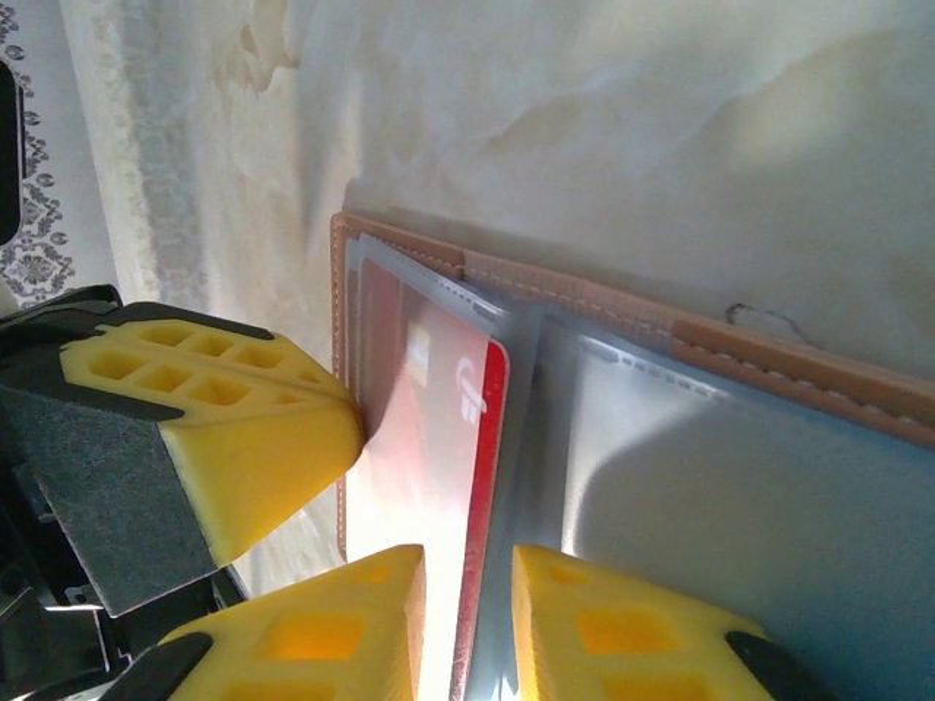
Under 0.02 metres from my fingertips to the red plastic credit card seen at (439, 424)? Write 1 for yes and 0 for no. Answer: 0
